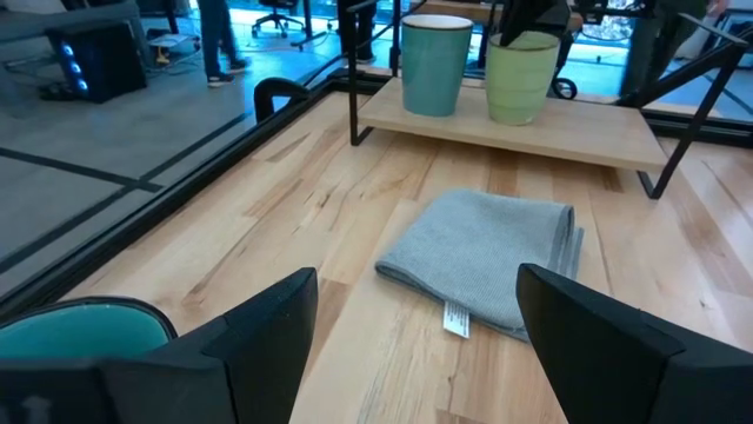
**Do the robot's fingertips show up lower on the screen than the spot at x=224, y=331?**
no

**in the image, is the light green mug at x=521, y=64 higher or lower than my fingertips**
higher

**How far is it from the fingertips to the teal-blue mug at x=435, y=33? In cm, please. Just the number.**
43.2

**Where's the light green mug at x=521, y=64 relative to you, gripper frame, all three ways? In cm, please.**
right: 16.2 / up: 7.2 / forward: 40.7

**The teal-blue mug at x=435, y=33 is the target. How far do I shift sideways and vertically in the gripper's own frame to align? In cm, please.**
right: 5.6 / up: 10.6

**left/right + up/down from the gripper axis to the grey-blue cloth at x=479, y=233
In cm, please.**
right: 8.6 / down: 8.9

